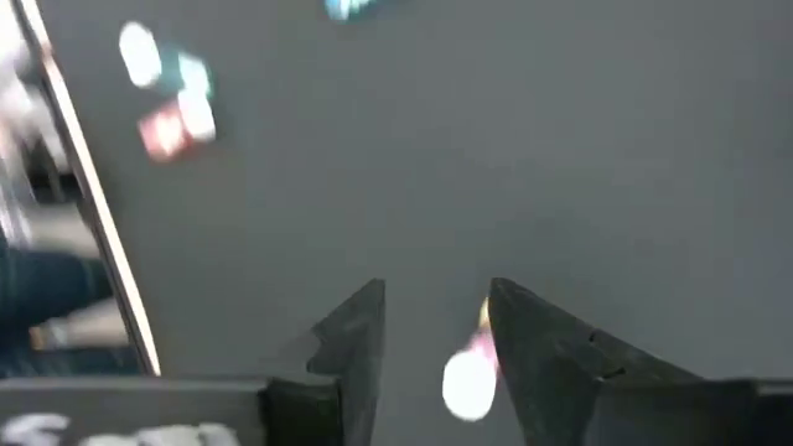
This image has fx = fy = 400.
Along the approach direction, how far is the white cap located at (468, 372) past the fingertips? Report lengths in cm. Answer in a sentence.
The along-axis distance from the fingertips to the white cap located at (468, 372) works out to 11.5 cm.

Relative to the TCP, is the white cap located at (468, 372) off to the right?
Yes.

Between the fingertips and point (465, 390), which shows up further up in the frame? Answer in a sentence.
In the frame, the fingertips appear further up.

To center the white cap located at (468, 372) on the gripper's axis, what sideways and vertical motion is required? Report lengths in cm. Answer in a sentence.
The in-plane displacement from the gripper axis to the white cap located at (468, 372) amounts to 3.5 cm right and 12.6 cm down.

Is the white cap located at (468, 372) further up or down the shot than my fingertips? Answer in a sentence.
In the shot, the white cap located at (468, 372) appears further down.

